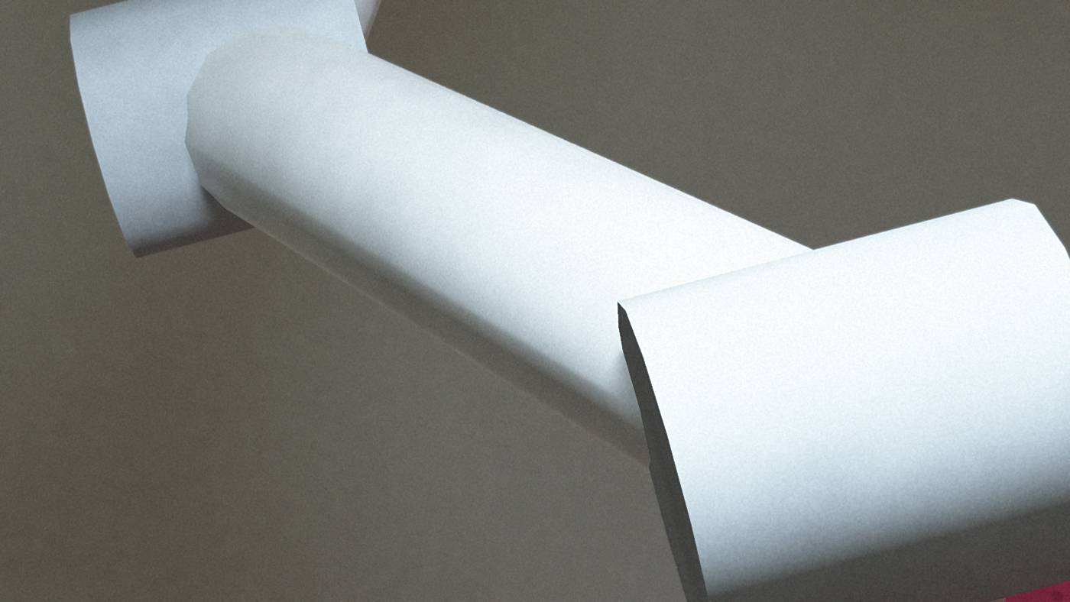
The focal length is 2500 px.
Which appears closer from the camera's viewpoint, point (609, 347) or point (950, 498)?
point (950, 498)

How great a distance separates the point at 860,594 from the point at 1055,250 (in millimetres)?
83

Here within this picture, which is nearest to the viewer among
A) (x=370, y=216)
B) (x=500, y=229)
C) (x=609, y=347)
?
(x=609, y=347)

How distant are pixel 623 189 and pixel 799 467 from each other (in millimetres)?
131

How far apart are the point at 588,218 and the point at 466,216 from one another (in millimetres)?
46

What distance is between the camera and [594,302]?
58.8 centimetres

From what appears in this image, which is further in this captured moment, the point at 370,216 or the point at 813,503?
the point at 370,216

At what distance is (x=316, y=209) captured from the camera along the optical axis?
2.332 ft

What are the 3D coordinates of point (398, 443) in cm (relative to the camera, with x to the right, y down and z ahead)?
(-9.8, 10.3, 180.3)

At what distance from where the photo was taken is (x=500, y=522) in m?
1.76

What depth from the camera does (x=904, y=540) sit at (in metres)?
0.51

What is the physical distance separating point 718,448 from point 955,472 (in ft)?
0.16

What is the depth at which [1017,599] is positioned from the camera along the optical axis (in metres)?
0.97

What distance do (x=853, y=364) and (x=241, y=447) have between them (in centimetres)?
133.5

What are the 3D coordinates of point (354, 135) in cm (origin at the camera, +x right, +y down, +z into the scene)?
(-5.1, -4.6, 70.2)

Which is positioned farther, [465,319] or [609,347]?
[465,319]

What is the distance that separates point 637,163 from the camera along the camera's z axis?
191.0 cm

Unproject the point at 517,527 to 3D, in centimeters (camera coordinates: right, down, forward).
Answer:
(-1.2, 15.9, 175.8)

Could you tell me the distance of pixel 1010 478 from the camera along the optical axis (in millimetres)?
512

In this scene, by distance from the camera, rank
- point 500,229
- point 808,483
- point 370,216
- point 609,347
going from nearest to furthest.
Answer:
point 808,483
point 609,347
point 500,229
point 370,216

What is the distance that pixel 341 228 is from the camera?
2.288 feet

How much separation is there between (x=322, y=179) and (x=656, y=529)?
1067mm

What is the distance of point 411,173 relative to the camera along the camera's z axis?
0.67 meters
